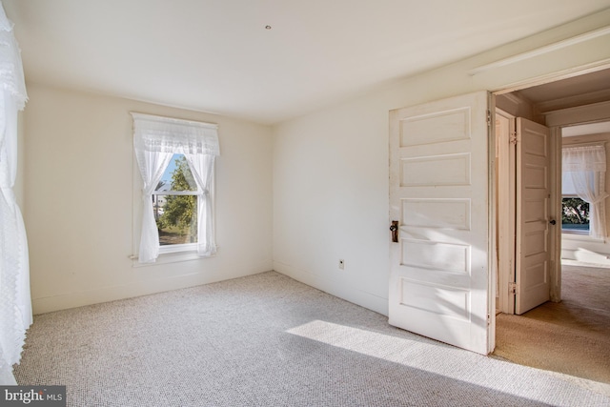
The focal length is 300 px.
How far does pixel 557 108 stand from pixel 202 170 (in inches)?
184

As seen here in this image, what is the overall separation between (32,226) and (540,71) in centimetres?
487

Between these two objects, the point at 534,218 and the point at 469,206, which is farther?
the point at 534,218

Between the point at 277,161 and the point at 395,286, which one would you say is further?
the point at 277,161

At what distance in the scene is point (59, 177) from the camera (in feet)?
10.9

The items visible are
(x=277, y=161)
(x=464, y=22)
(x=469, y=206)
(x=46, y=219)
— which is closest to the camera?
(x=464, y=22)

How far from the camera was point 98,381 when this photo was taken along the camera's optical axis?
6.72 feet

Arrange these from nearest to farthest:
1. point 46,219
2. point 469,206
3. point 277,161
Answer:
point 469,206
point 46,219
point 277,161

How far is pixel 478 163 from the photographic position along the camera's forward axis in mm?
2398

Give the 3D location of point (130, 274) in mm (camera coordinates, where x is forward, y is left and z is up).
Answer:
(3748, 2190, -883)

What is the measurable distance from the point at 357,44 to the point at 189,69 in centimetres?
156

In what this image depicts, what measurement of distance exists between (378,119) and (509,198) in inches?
66.8

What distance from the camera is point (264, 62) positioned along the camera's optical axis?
2.66m

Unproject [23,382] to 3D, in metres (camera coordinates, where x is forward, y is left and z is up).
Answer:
(1.99, 1.87, -1.19)

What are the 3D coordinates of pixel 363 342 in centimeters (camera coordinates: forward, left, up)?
(260, -51, -121)

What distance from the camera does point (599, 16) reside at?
6.34 feet

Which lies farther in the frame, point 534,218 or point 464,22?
point 534,218

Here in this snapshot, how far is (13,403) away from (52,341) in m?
1.15

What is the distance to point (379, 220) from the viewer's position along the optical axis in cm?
331

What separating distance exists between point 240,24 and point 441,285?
259cm

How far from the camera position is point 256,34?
2201 millimetres

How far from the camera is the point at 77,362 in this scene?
2.28 m

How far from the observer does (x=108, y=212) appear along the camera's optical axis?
361cm
